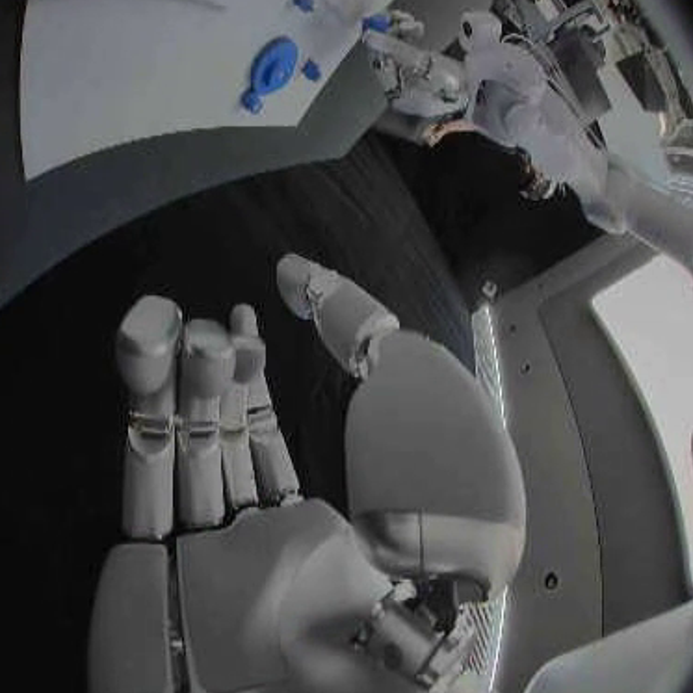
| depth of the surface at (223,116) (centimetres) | 21.9 |
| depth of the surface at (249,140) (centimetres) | 30.5 |
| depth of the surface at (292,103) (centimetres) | 30.2 |
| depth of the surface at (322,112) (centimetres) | 39.7 |
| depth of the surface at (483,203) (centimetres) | 245.4 |
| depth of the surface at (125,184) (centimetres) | 17.0 |
